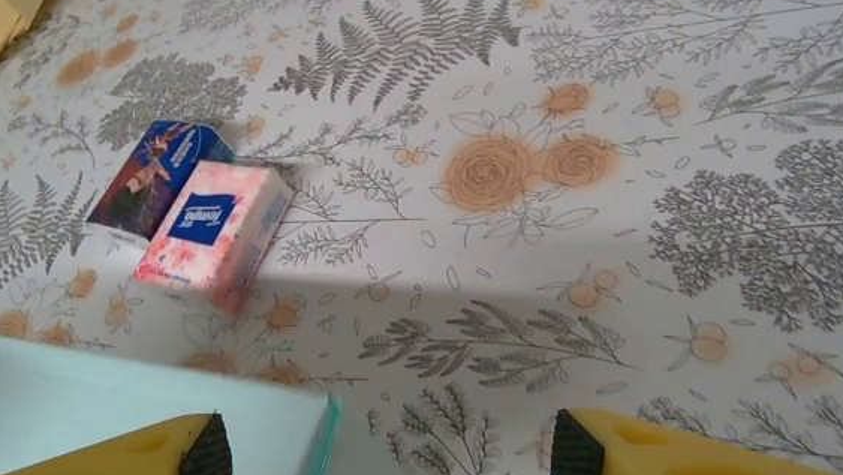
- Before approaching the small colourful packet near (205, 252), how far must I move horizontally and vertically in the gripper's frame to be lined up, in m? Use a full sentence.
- It's 0.085 m to the left and 0.062 m down in the gripper's frame.
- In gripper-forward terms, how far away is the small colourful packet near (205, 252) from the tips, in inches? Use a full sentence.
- For the fingertips to be even with the small colourful packet near (205, 252), the arm must advance 6.9 in.
